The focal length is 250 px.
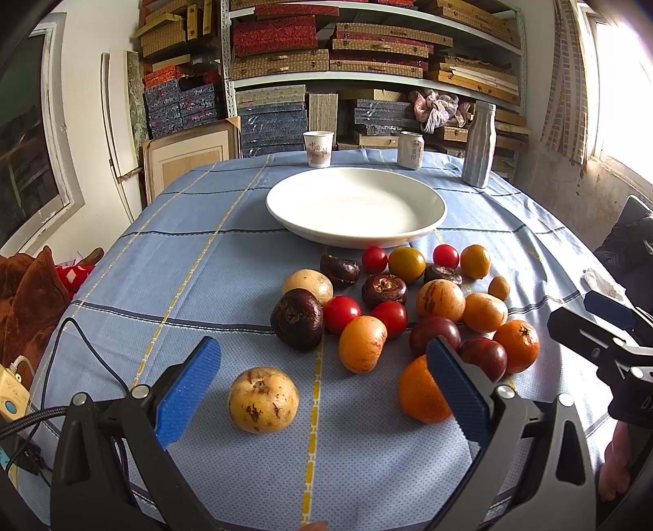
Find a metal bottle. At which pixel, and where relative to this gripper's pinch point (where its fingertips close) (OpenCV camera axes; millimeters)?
[479, 144], offset (356, -317, 307)

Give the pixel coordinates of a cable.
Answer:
[87,342]

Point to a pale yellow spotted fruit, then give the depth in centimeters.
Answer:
(263, 399), 11.9 centimeters

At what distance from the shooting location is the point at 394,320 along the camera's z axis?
18.4cm

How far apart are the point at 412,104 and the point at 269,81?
820mm

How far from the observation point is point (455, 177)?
1.778ft

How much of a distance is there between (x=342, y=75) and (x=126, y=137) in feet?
4.255

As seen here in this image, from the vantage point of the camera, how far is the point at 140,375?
0.161 meters

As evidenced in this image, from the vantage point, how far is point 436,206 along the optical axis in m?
0.330

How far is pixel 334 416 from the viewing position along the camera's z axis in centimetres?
14.6

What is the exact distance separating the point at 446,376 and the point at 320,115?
4.812 ft

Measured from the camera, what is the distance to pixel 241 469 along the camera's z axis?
0.371 feet

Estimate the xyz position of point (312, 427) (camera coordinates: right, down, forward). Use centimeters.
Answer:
(-0.7, 10.2, 14.0)

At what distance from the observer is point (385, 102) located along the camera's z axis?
1.168m

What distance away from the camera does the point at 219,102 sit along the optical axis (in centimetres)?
115.9

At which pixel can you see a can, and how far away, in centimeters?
(410, 150), 53.0 centimeters

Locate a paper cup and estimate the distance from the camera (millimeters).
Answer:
(318, 148), 534 millimeters

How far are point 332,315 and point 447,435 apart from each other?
0.411 ft

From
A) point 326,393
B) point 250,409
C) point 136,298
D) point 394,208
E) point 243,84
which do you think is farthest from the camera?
point 243,84

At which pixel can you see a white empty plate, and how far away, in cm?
[354, 204], 38.3 cm

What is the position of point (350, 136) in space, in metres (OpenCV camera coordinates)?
(0.168, -0.812, 1.376)

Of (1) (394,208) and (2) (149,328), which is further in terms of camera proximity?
(1) (394,208)

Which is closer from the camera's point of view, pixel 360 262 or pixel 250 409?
pixel 250 409
